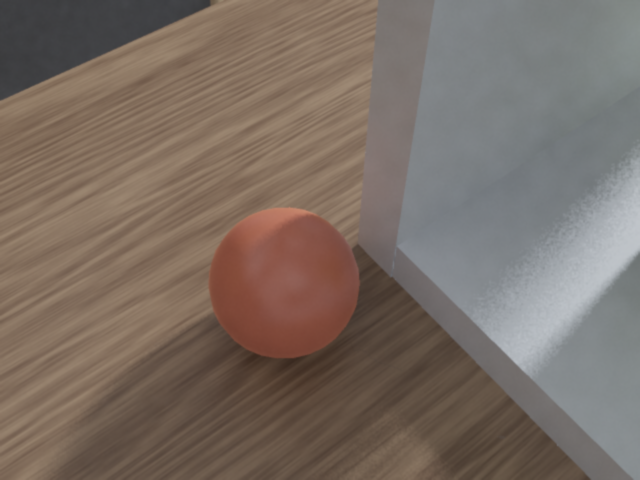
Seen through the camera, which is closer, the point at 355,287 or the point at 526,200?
the point at 355,287

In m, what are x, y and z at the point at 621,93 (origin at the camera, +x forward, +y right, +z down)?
(0.239, 0.099, -0.048)

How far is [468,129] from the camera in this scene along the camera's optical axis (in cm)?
18.6

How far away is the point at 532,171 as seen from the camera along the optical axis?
0.733 feet

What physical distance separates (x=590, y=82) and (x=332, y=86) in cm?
9.2

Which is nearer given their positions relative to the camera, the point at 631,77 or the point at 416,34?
the point at 416,34

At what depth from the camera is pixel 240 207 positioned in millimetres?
234

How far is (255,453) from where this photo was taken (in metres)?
0.188

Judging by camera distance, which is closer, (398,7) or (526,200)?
(398,7)

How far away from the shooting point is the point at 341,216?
0.233 meters

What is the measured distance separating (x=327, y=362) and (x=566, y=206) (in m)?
0.084

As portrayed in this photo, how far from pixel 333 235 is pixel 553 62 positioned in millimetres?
74

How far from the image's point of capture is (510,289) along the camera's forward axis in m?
0.199

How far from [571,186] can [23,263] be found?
16.7 cm

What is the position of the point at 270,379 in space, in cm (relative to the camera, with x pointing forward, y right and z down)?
(20.0, -1.4, 3.8)

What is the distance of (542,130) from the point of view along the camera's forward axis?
21.8cm

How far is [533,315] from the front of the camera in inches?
7.63

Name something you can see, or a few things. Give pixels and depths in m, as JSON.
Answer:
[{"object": "ball", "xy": [283, 283], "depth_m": 0.174}]
